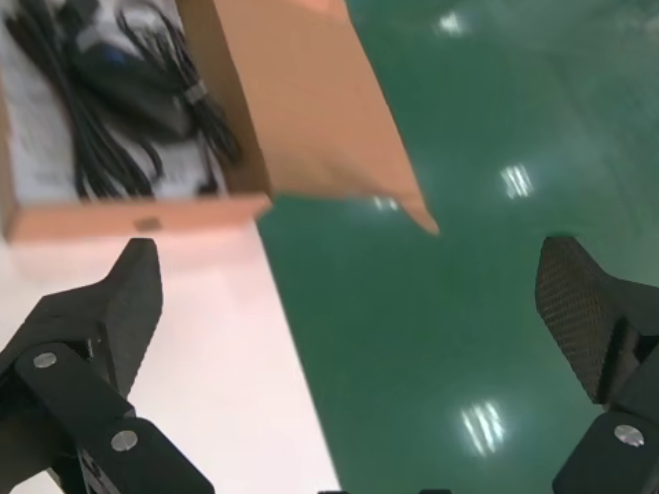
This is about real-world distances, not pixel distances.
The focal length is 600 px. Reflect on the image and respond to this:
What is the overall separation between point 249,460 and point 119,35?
0.332m

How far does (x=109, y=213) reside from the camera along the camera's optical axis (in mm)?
367

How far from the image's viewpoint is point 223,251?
465 millimetres

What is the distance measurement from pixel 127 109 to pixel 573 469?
405 mm

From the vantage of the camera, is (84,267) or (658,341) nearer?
(658,341)

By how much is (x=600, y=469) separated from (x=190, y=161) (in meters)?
0.411

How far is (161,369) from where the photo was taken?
1.314ft

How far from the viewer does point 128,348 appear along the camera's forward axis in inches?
4.87

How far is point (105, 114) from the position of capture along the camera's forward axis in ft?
1.373

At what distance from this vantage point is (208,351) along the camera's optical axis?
426 millimetres

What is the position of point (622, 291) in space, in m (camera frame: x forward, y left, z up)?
(0.120, -0.058, -0.009)

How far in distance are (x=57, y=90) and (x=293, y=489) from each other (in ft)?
1.070

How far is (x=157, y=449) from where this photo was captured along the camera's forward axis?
8.1 centimetres

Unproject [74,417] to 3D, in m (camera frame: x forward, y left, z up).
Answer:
(0.086, 0.037, -0.024)

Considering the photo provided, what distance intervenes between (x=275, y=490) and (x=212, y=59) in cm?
33.3

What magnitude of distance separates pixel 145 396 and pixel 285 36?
1.097ft

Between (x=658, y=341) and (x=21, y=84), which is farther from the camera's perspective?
(x=21, y=84)

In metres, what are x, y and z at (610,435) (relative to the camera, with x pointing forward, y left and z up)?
(0.082, -0.038, -0.025)

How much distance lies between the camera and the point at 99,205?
350 millimetres

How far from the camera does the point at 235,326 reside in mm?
448

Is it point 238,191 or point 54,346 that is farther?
point 238,191
